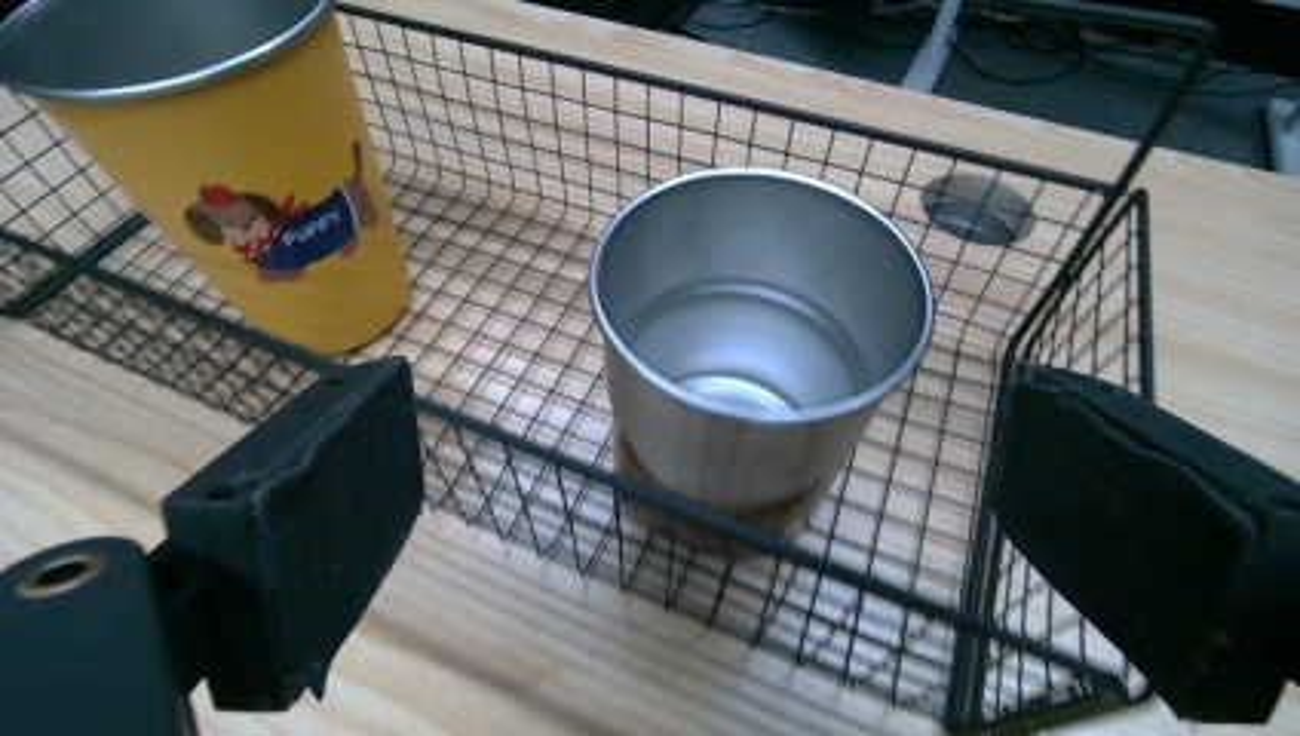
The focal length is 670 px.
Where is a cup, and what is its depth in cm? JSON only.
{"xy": [764, 299], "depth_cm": 20.6}
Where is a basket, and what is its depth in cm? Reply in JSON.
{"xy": [525, 136], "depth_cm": 33.2}
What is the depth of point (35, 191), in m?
0.31
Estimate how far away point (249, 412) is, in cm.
23.4
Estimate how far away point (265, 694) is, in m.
0.06
